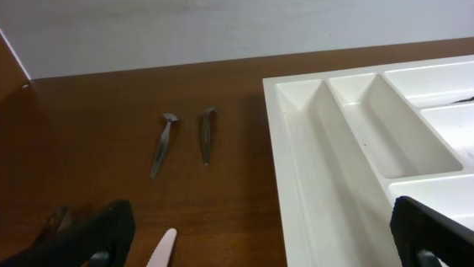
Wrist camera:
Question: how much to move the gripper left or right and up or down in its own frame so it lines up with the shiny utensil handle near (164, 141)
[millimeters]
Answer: 146 mm left, then 134 mm down

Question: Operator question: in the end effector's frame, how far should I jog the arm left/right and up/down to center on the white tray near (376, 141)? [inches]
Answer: 5.8 in right, then 4.6 in down

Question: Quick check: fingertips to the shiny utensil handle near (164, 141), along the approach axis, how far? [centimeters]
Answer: approximately 26.8 cm

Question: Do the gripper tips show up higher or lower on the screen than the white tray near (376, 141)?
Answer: lower

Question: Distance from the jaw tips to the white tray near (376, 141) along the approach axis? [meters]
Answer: approximately 0.237 m

